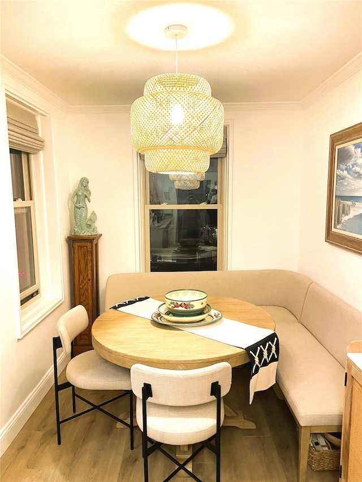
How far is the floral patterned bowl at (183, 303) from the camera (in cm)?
236.3
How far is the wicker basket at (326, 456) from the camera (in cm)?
205.1
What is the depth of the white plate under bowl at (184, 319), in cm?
233.6
